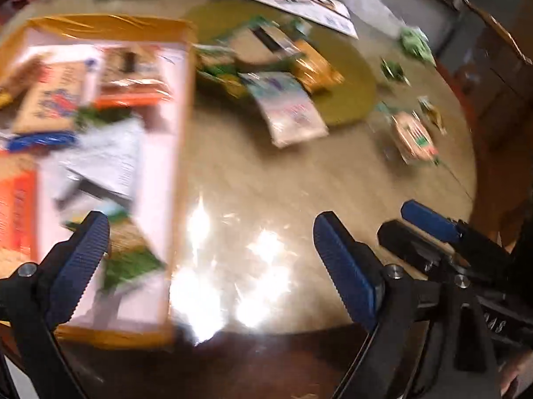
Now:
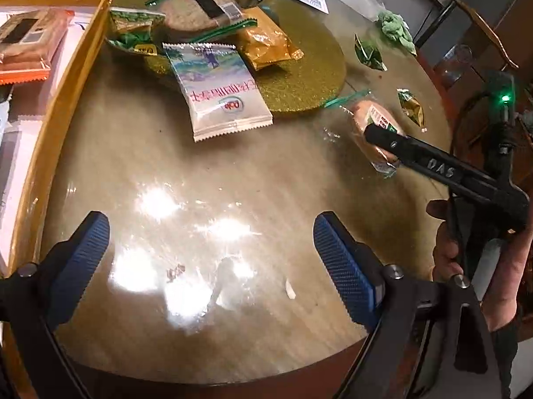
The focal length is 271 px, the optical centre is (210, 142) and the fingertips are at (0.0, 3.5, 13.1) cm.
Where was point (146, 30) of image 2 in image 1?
[226, 63]
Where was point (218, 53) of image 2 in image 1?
[281, 80]
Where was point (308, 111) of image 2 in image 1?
[351, 122]
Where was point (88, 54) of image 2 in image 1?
[190, 83]
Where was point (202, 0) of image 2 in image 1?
[262, 37]
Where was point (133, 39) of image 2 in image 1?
[216, 70]
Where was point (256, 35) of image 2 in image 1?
[306, 64]
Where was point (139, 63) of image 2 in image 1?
[218, 88]
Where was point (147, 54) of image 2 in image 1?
[230, 82]
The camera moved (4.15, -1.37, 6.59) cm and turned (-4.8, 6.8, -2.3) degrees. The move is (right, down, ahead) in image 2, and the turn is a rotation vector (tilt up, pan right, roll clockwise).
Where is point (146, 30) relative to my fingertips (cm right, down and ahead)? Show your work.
Same point in image 1: (226, 63)
Lens distortion: too large to triangulate
Depth by eye ≈ 20.2 cm
Right of the camera ≈ -5.2 cm
Down from the camera ≈ -9.0 cm
Offset = (right, down, depth) − fingertips = (-5.2, -9.0, 20.2) − (0.0, 3.5, 13.1) = (-5.2, -12.5, 7.1) cm
Would the fingertips close on that exact spot? no
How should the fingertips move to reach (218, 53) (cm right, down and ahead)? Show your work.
Same point in image 1: (281, 80)
Lens distortion: too large to triangulate
Depth by eye ≈ 21.9 cm
Right of the camera ≈ 0.7 cm
Down from the camera ≈ -7.5 cm
Offset = (right, down, depth) − fingertips = (0.7, -7.5, 21.9) − (0.0, 3.5, 13.1) = (0.7, -11.0, 8.8) cm
Would the fingertips close on that exact spot? no
